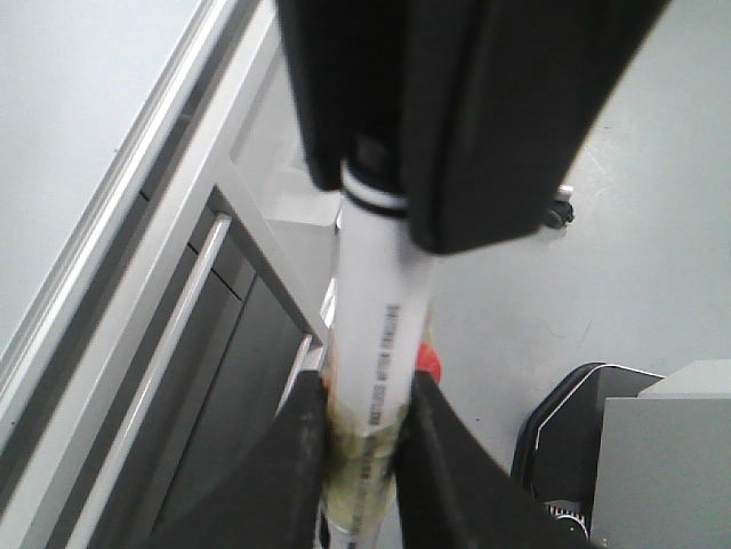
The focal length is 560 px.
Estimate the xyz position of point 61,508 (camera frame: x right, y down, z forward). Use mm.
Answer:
(-140, 118, 261)

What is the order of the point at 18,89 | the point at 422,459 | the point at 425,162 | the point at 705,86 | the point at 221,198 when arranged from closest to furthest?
the point at 425,162
the point at 422,459
the point at 18,89
the point at 221,198
the point at 705,86

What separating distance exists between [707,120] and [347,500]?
1.34 m

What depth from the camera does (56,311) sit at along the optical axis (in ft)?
0.74

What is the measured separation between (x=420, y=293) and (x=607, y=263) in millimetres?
1111

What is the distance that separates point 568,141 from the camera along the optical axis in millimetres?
64

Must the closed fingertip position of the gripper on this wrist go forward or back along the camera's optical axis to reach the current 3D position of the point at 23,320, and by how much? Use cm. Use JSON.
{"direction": "forward", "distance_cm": 10.0}

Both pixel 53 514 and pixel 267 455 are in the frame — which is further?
pixel 53 514

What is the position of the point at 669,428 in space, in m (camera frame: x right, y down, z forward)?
(0.374, 0.217, 0.702)

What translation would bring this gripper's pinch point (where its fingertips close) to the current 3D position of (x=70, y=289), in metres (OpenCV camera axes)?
(-0.120, -0.018, 0.115)

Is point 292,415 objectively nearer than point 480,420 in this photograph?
Yes

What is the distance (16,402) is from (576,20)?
237mm

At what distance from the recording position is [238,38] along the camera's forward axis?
335mm

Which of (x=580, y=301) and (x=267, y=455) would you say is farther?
(x=580, y=301)

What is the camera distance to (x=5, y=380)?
0.21 meters

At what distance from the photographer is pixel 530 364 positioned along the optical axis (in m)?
1.04

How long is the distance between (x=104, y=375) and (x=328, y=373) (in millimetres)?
199

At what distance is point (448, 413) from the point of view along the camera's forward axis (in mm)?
94

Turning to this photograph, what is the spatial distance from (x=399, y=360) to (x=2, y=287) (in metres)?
0.18

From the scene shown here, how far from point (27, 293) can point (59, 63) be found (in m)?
0.09

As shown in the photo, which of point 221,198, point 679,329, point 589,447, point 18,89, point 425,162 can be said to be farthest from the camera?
point 679,329

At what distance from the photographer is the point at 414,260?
0.08 meters

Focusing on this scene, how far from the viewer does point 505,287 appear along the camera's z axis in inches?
43.25

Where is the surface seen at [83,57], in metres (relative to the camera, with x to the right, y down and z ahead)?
(-0.107, -0.073, 0.215)

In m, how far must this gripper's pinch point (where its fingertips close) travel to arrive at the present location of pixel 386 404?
0.03

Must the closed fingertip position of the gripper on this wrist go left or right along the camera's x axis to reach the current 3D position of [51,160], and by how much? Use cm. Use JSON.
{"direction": "left", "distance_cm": 11.7}

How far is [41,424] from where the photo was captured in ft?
0.81
